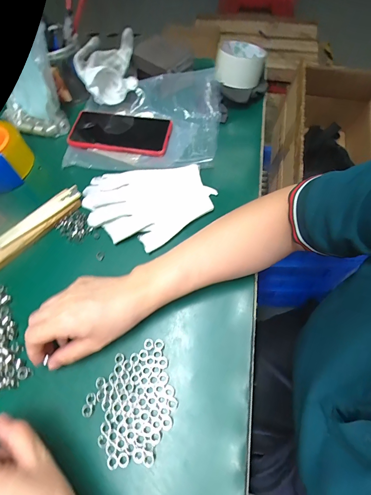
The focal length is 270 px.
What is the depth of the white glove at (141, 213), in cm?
38.3
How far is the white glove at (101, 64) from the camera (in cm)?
48.1
